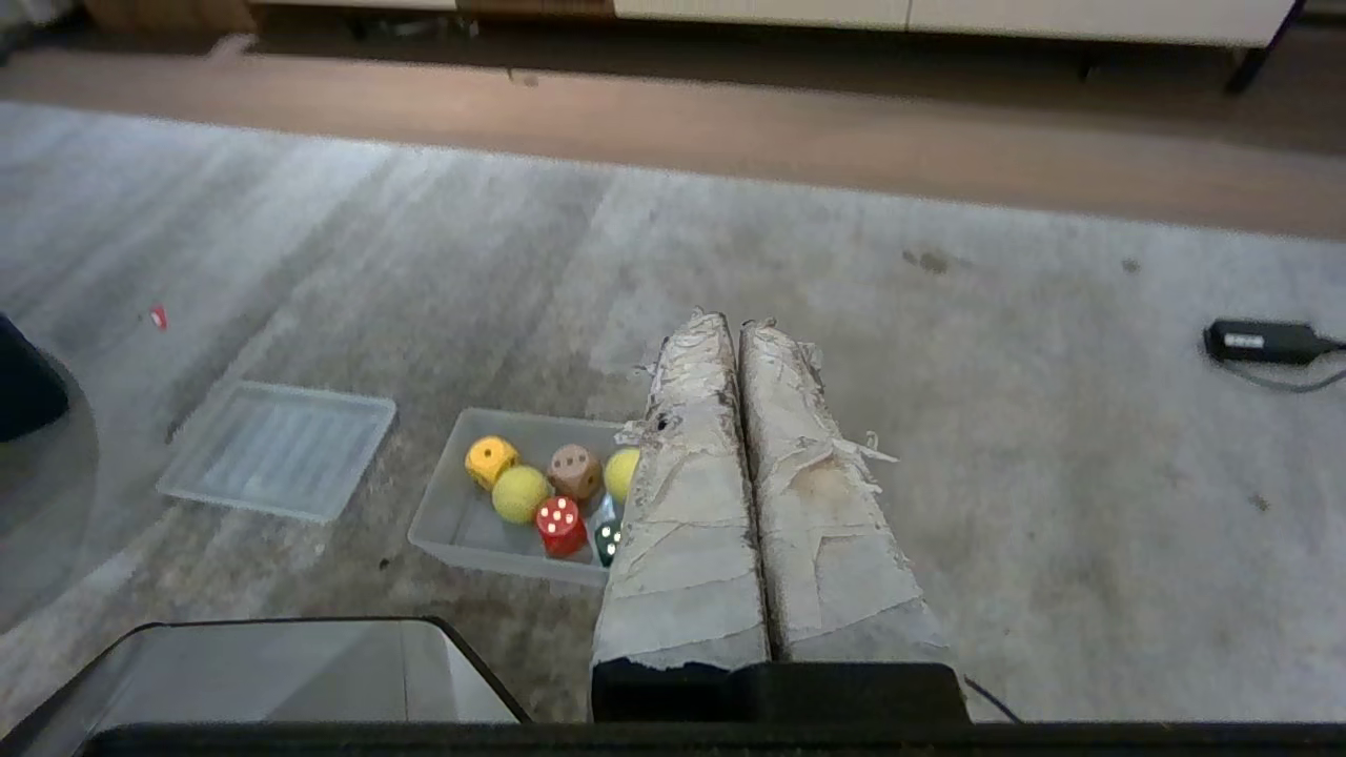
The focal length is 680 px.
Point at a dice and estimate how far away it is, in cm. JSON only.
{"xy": [557, 523], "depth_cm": 75.3}
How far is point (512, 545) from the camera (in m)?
0.800
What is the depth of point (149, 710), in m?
0.470
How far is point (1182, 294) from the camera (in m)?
0.962
